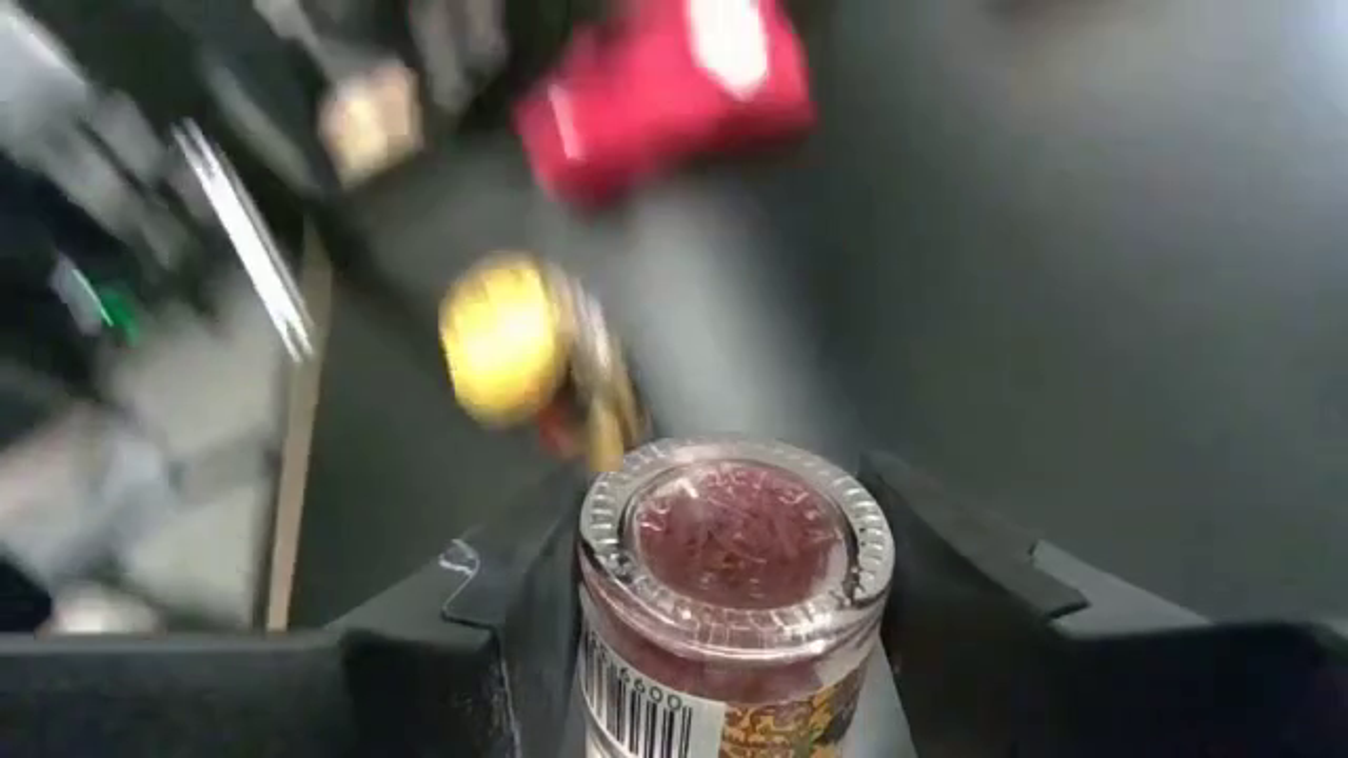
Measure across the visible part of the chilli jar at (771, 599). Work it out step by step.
True span ≈ 3.6 cm
Edges: (582, 599), (885, 599)
Span in the image = 885 − 582 = 303 px
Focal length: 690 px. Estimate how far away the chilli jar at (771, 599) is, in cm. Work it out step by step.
Depth = focal length × true span / span in the image = 690 × 3.6 / 303 = 8.2 cm
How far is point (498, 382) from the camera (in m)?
0.268
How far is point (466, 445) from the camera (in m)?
0.406
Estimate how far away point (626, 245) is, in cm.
45.2
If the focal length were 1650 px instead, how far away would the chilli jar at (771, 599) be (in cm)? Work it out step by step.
Depth = focal length × true span / span in the image = 1650 × 3.6 / 303 = 19.6 cm
